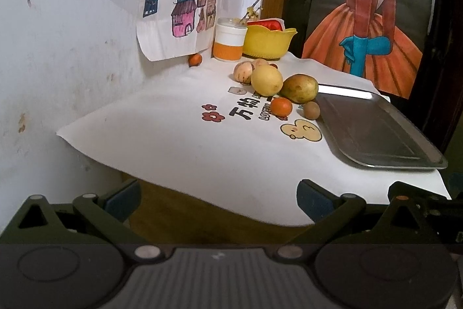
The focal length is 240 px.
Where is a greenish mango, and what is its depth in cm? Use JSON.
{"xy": [299, 88], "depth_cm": 38.8}
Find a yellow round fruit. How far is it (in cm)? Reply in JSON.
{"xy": [266, 80], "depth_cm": 39.7}
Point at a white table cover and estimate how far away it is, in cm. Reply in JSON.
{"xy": [183, 144], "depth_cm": 25.8}
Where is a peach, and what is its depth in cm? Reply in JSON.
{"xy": [243, 71], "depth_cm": 45.7}
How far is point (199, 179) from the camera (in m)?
0.210
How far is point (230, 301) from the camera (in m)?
0.040
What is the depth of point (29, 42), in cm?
17.3
